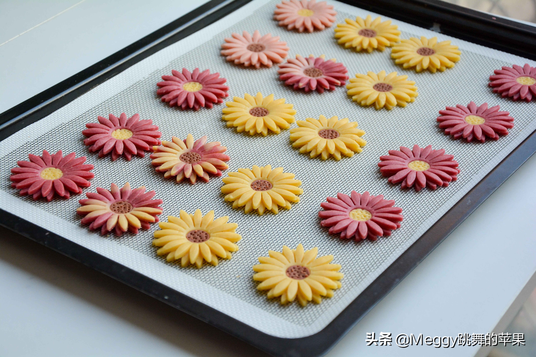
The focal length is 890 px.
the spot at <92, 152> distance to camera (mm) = 722
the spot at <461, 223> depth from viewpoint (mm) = 676
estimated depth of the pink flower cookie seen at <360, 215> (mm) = 661
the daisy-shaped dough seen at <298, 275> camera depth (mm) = 617
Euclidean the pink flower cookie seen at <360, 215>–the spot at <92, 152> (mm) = 225
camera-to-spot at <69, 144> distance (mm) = 730
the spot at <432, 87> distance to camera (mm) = 803
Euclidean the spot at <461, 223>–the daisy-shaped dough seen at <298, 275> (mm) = 144
